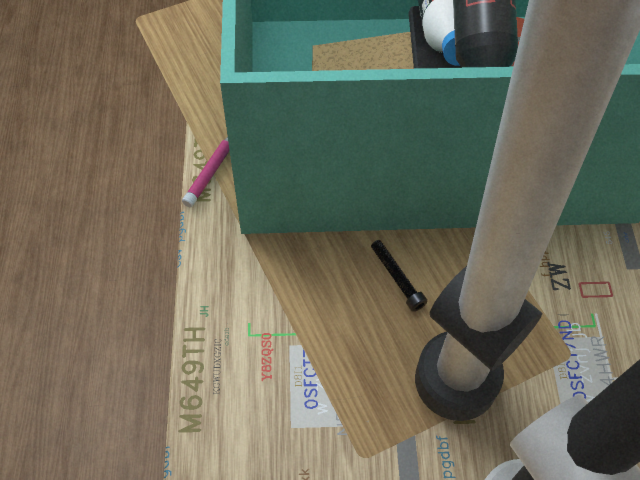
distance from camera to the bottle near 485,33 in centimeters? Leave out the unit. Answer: 66.9
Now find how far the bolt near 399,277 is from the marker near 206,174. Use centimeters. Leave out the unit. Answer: 22.5
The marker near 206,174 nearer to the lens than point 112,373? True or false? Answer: true
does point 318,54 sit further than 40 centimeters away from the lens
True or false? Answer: true
